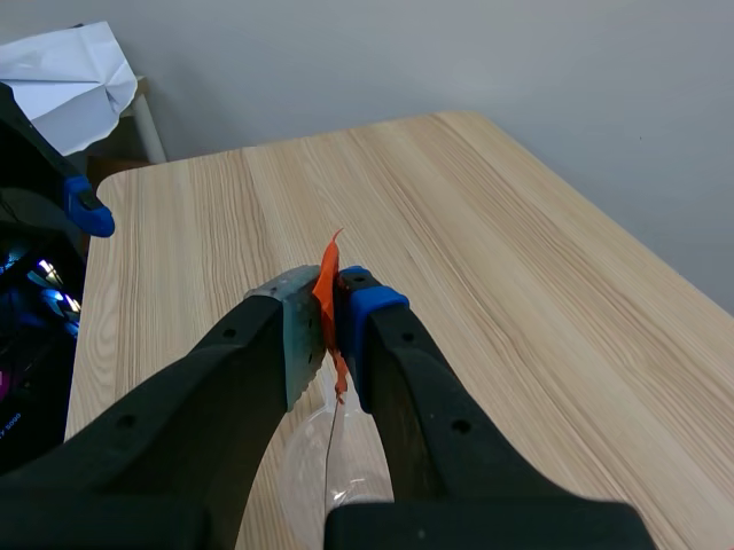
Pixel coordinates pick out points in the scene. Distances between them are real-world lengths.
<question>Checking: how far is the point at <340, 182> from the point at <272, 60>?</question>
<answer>Straight line: 0.326 metres.</answer>
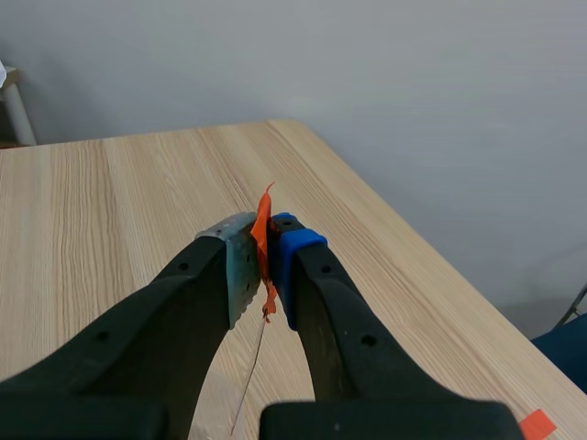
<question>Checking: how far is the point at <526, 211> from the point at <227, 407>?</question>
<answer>Straight line: 0.831 metres.</answer>
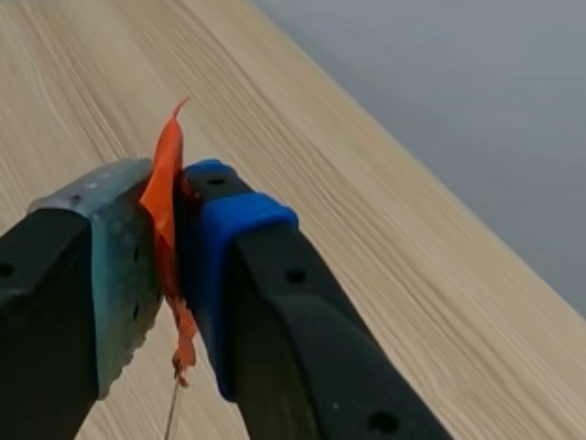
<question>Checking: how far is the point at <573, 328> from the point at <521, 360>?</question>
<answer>Straight line: 0.055 metres.</answer>
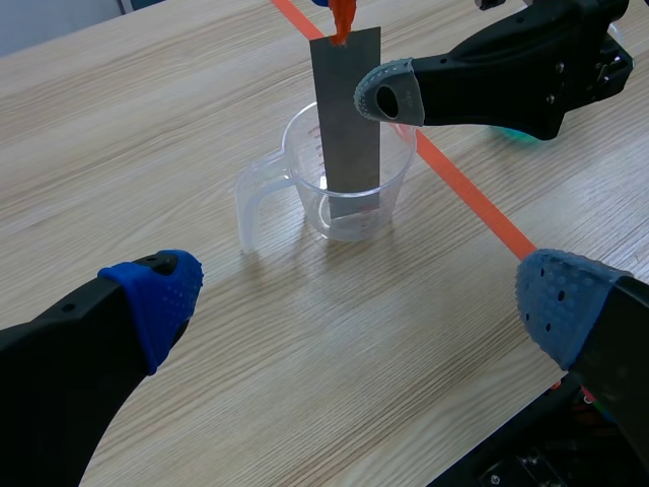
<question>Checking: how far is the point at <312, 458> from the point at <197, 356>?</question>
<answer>Straight line: 0.109 metres.</answer>
